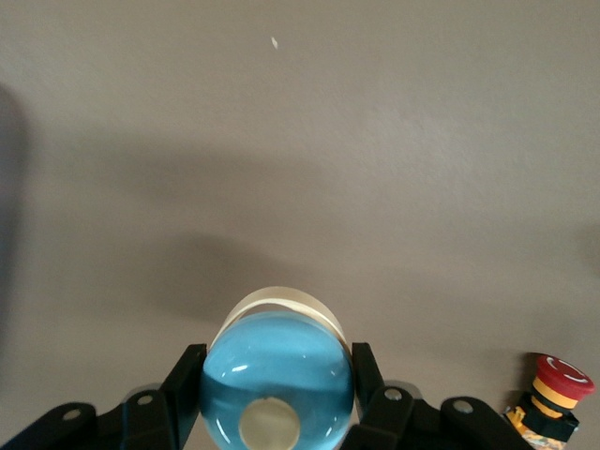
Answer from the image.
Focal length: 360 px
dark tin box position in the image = Not in frame
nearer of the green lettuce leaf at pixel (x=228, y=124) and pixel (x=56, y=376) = Not in view
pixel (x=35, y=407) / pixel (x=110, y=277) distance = 13.5 cm
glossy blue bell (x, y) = (x=277, y=381)
